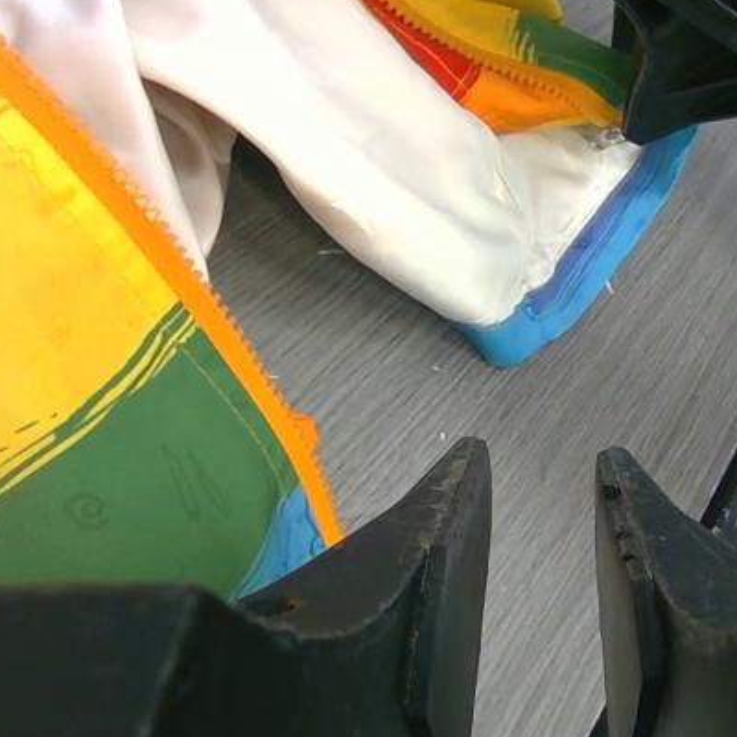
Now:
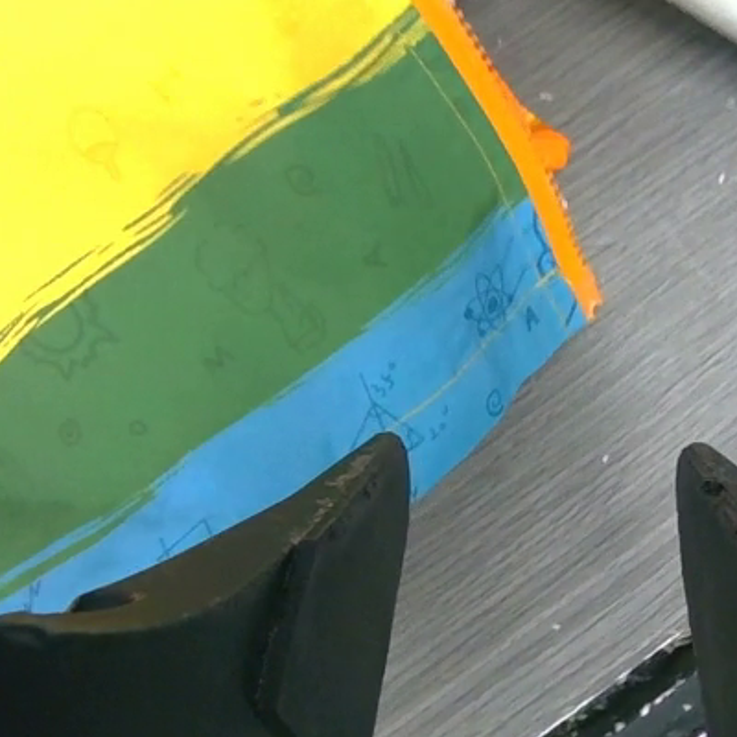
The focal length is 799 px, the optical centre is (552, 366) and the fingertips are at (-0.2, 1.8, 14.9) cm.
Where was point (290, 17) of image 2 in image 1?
[57, 326]
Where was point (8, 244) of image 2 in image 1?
out of view
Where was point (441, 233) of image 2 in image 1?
[240, 542]
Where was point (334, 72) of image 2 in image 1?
[110, 382]
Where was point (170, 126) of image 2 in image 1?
out of view
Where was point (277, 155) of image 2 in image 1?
[57, 484]
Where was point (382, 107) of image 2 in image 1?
[163, 413]
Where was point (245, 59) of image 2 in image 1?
[10, 380]
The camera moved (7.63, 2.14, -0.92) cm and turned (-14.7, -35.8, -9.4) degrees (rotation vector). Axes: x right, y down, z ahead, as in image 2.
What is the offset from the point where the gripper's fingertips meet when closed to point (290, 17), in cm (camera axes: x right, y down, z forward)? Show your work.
Match in image 1: (57, 326)
Lens distortion: small
Without the rotation = (57, 326) rotated by (14.7, 35.8, 9.4) degrees = (627, 95)
Disparity in x = 627 − 290 = 337 px
Pixels from centre = 627 − 552 = 75 px
Depth = (focal length × move right − pixels from centre × move ahead) / disparity = (799 × 7.63 − 75 × (-0.92)) / 337 = (6096.37 − (-69)) / 337 = 6165.37 / 337 = 18.3 cm
Right of the camera = (x − centre x) × depth / focal length = (290 − 552) × 18.3 / 799 = -6.0 cm
Down from the camera = (y − centre y) × depth / focal length = (17 − 366) × 18.3 / 799 = -8.0 cm
Offset = (right, down, depth) − fingertips = (-6.0, -8.0, 18.3) − (-0.2, 1.8, 14.9) = (-5.8, -9.8, 3.4) cm
Between the fingers? no
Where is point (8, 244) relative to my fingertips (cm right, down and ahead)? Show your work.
Match in image 1: out of view, so can't triangulate
Estimated depth ≈ 19.2 cm
Right of the camera ≈ -13.3 cm
Down from the camera ≈ -3.0 cm
Offset = (right, down, depth) − fingertips = (-13.3, -3.0, 19.2) − (-0.2, 1.8, 14.9) = (-13.1, -4.8, 4.3) cm
Between the fingers? no
